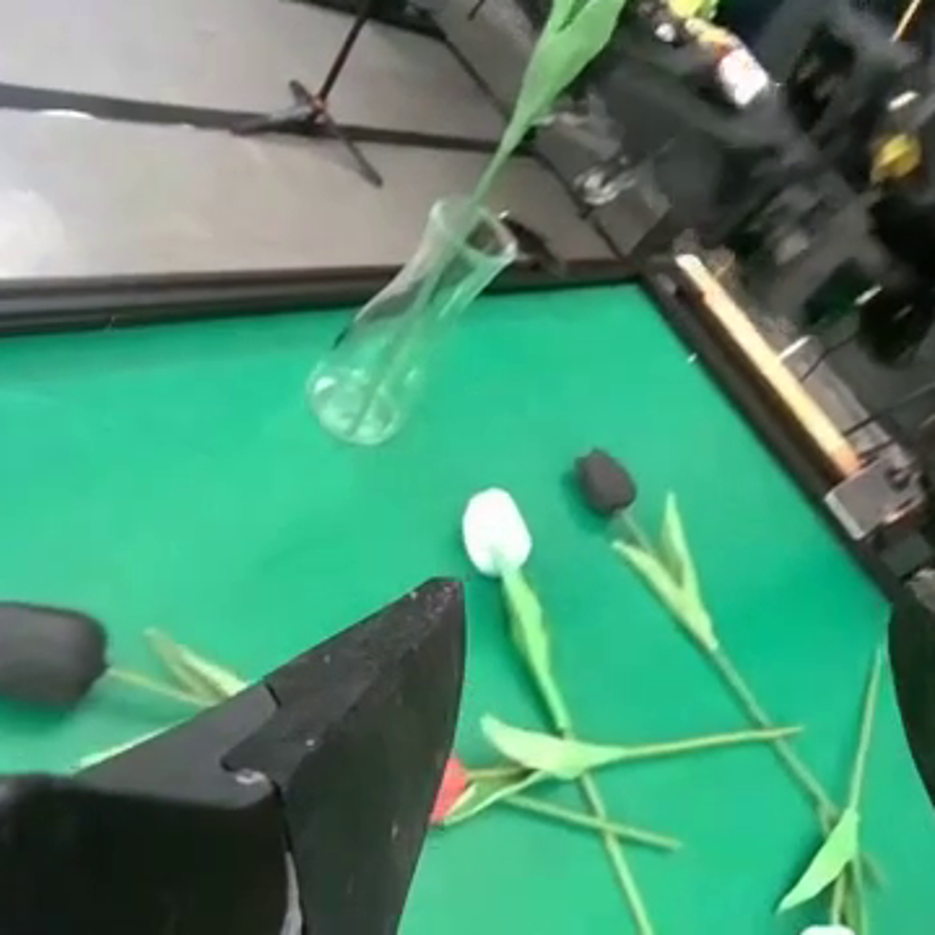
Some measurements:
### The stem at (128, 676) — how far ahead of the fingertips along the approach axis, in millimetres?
195 mm

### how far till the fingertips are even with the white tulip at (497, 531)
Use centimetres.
35 cm

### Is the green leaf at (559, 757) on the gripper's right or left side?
left

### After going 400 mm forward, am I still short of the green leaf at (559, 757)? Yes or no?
no

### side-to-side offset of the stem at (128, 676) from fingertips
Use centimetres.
left: 19 cm

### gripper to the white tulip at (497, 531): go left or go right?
left

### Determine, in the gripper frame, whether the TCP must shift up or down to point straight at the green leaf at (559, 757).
down

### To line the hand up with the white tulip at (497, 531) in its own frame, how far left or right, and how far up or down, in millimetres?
left: 57 mm and down: 139 mm

